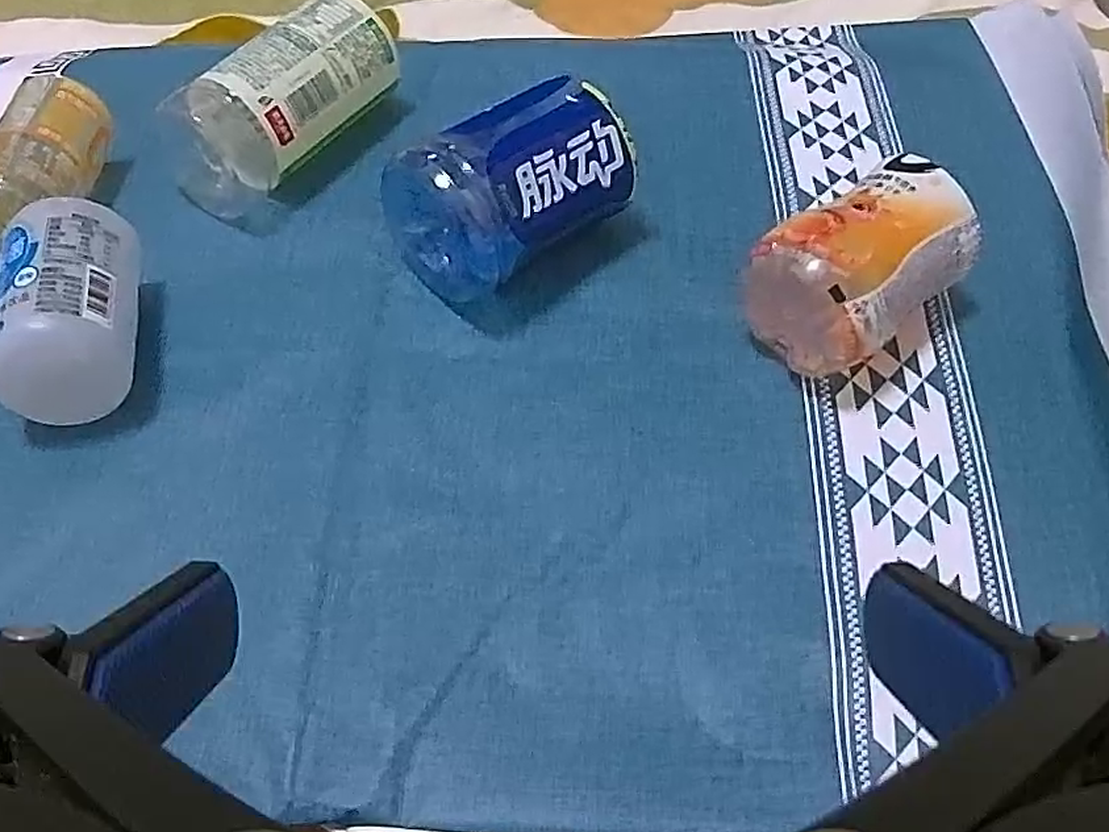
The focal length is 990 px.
With axes x right, y up, z backward, give the vector in cm that goes from the camera to the blue label.
(-20.3, 3.6, -34.5)

